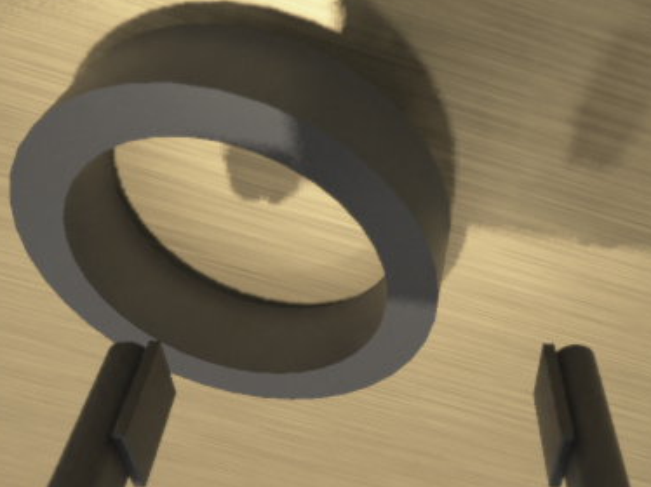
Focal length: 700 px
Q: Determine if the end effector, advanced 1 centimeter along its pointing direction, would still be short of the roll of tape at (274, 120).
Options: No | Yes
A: Yes
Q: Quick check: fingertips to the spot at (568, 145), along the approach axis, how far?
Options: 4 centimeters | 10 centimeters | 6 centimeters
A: 4 centimeters
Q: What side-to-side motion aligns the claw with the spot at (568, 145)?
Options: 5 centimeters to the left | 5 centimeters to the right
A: 5 centimeters to the right
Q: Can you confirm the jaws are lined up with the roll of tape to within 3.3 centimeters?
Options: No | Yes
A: No
